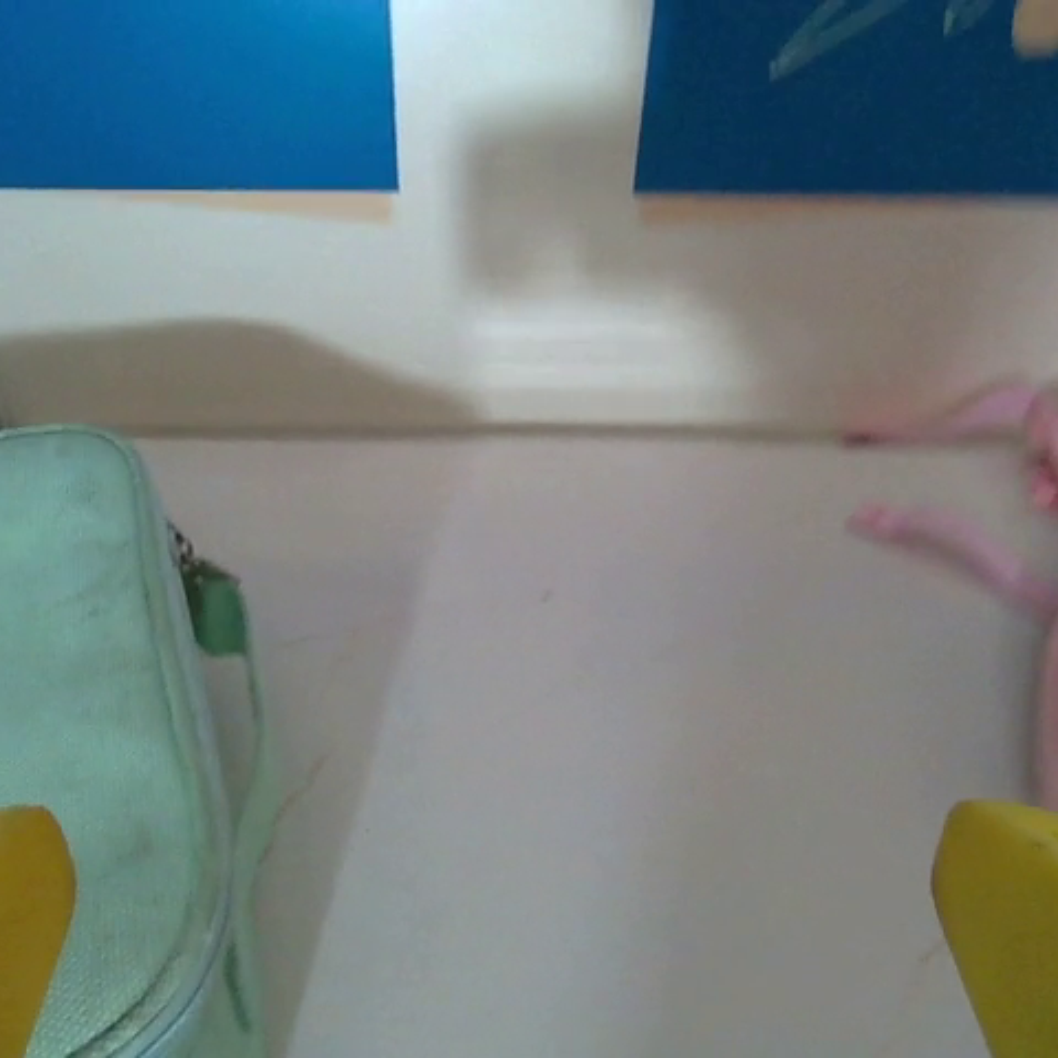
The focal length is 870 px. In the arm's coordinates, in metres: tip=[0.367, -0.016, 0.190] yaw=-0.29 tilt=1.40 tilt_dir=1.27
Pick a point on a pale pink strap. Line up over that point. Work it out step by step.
Pale pink strap: at (929, 530)
Spot straight below the gripper: below the image
Offset right in the image ≈ 0.224 m
Offset up in the image ≈ 0.296 m
Image right, in the arm's axes = (cos(yaw), sin(yaw)) = (cos(-0.29), sin(-0.29)) = (0.958, -0.286)
Image up, in the arm's axes = (-sin(yaw), cos(yaw)) = (0.286, 0.958)
Move = offset right * image right + offset up * image up = 0.224 * (0.958, -0.286) + 0.296 * (0.286, 0.958) = (0.299, 0.220) m
Target = tip + move = (0.367, -0.016) + (0.299, 0.220) = (0.666, 0.204) m
Length of the move = sqrt(0.299^2 + 0.220^2) = 0.371 m
Already lined up (within 0.02 m)? 0.371 >= 0.02, so no
